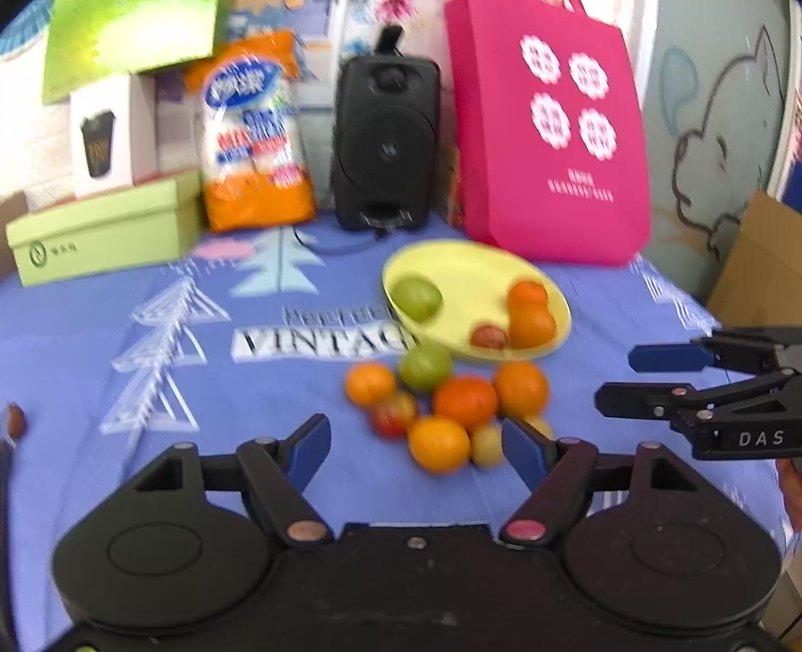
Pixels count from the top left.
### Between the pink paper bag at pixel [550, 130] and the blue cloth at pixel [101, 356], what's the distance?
54.6 centimetres or so.

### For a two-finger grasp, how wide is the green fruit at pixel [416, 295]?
Looks like 4.3 centimetres.

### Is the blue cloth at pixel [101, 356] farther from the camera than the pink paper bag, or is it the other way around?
The pink paper bag, I'd say.

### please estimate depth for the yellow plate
40.9 centimetres from the camera.

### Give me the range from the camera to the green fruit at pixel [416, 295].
Close to 31.1 centimetres.

